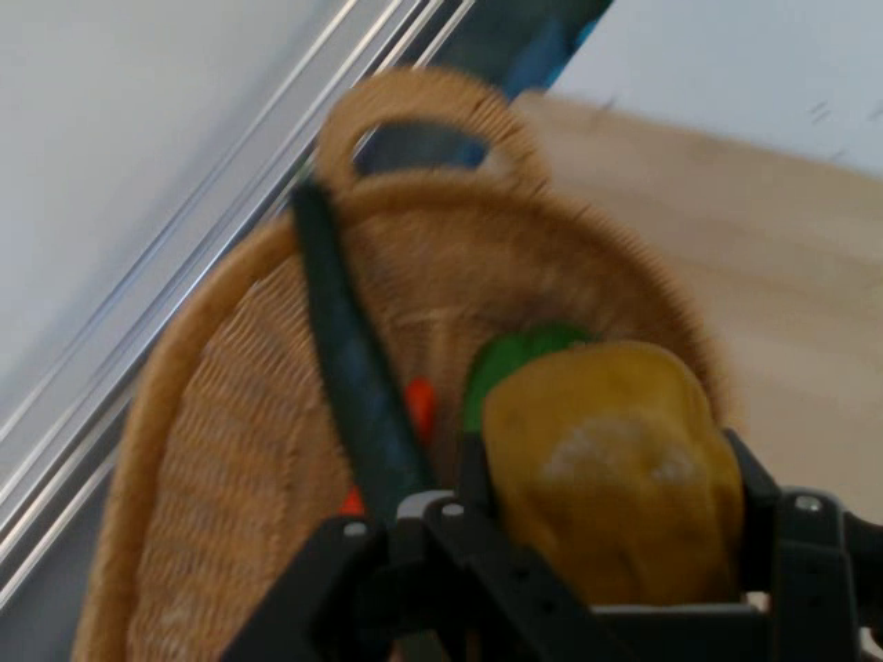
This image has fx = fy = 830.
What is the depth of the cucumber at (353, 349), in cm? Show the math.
Actual span ≈ 3.1 cm
Endpoints: (317, 363), (379, 340)
Span in the image = sqrt((379 - 317)^2 + (363 - 340)^2) = 66 px
Distance from the camera = focal length * actual span / span in the image = 830 * 3.1 / 66 = 39.0 cm
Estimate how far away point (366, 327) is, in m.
0.391
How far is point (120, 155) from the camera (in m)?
0.479
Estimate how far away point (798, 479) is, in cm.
37.5
